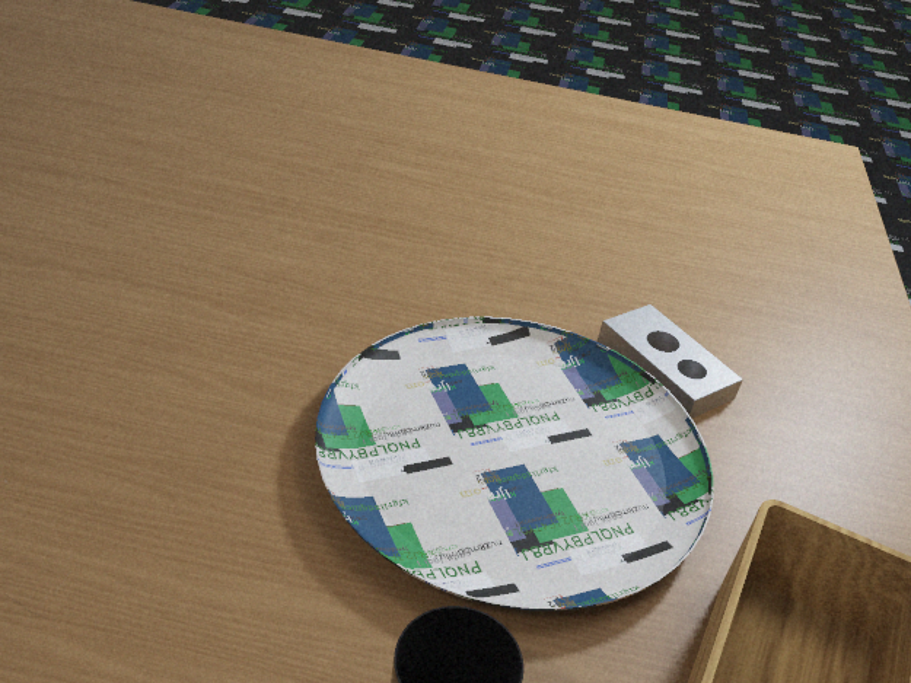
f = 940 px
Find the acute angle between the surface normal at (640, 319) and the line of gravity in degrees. 0°
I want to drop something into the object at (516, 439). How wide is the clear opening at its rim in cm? 26.8 centimeters
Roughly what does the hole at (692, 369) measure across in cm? 2.3 centimeters
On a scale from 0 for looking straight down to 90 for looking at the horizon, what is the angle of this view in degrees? 51°
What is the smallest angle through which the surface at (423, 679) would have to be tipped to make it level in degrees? 89°
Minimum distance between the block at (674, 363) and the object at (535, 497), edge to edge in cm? 0.9 centimeters
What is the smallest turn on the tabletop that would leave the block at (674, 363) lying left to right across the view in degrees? 56°
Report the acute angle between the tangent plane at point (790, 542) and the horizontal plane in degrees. 90°
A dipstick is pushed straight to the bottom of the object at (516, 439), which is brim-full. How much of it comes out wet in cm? 1.5 centimeters
